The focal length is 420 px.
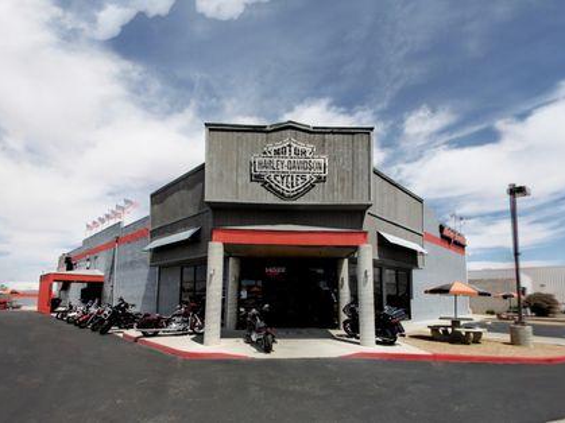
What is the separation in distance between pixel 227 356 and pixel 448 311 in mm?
25334

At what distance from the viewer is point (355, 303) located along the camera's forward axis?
55.8 ft

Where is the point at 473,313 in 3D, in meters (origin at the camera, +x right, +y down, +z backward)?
(21.59, 11.46, -46.49)

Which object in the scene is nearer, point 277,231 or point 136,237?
point 277,231

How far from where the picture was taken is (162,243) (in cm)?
2117

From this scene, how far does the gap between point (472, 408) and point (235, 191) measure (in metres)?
10.6

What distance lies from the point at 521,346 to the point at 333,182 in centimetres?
941

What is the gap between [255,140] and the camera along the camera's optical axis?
1609 centimetres

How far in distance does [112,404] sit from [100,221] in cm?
3629

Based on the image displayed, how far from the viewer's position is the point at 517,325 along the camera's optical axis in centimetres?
1615

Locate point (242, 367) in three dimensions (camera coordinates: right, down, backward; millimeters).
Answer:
(-1083, 4182, -11243)

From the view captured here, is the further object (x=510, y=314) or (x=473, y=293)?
(x=510, y=314)

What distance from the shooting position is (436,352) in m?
13.8

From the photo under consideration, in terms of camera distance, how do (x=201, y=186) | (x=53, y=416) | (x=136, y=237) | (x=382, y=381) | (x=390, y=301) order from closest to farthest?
(x=53, y=416), (x=382, y=381), (x=201, y=186), (x=390, y=301), (x=136, y=237)

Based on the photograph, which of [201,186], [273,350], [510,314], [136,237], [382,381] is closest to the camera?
[382,381]

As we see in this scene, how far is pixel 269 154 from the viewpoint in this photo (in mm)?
15970

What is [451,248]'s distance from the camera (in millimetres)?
34168

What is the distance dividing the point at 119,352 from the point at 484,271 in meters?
58.0

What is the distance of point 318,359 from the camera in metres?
12.5

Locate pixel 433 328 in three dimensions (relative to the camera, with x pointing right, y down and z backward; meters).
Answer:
(6.65, 5.13, -18.20)

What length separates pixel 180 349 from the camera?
13548 mm

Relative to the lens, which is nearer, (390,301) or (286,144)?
(286,144)

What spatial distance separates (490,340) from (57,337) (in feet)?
60.1
